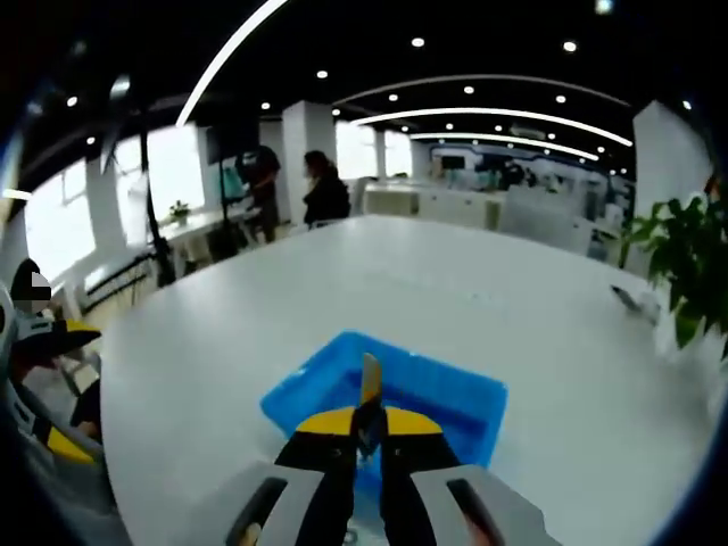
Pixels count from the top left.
Camera-to-tweezers located at (x=371, y=382) range, in centimetres? Just the number.
8.7

What depth would a depth sensor at the camera report for the container located at (x=455, y=393), in centimetres? Just the number.
19.5

Please tell me the depth of the spot at pixel (x=287, y=188) as seen from the camera. [centimetres] Just the number.
389.3

How far into the scene is the spot at pixel (x=332, y=113), counting from the camera, in centimetres? Just the number.
328.8

What is the distance between the camera and the spot at pixel (x=196, y=248), in centimetres? Just the number.
221.4

